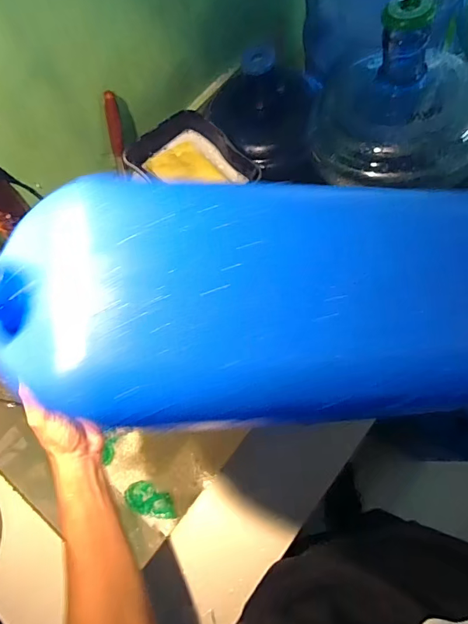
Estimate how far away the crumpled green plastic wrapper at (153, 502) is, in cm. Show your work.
Edge pixels: (124, 495), (174, 503)
Physical size ≈ 11.4 cm
Size in pixels = √((174 − 124)² + (503 − 495)²) = 51 px
Focal length ≈ 420 px
Distance = focal length × physical size ÷ size in pixels = 420 × 11.4 ÷ 51 = 93.9 cm
